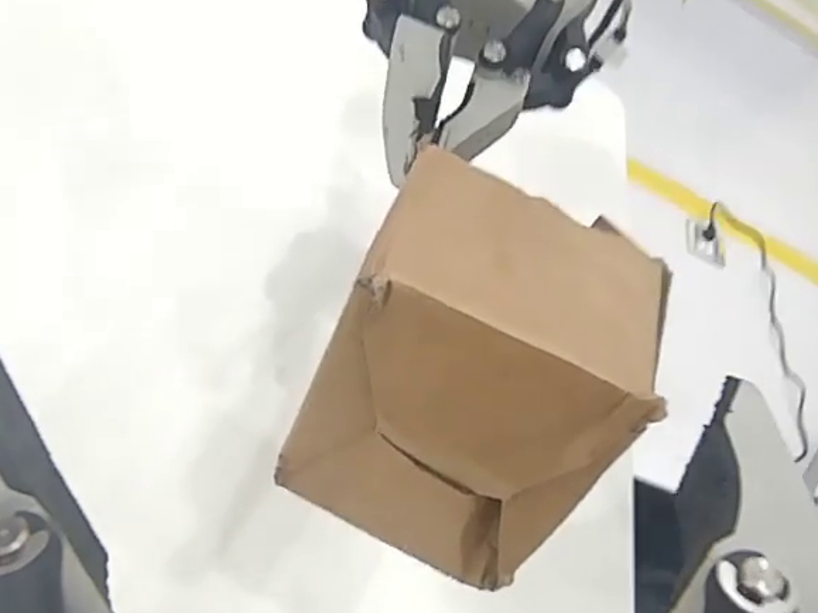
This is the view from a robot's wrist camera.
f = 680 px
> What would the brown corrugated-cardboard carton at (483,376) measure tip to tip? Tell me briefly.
The longest visible dimension of the brown corrugated-cardboard carton at (483,376) is 109 mm.
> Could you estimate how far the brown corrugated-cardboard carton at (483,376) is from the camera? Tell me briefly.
The brown corrugated-cardboard carton at (483,376) has a depth from the camera of 159 mm.
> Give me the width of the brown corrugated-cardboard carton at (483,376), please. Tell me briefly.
In reality, the brown corrugated-cardboard carton at (483,376) is 74 mm wide.
